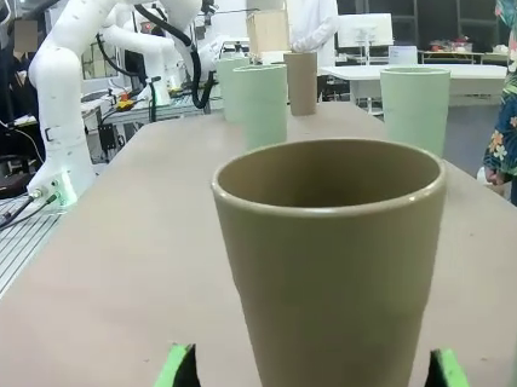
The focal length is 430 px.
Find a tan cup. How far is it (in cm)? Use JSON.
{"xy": [329, 220], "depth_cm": 12.5}
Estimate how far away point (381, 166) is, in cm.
19.0
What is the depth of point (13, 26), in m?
2.24
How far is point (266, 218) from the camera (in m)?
0.13
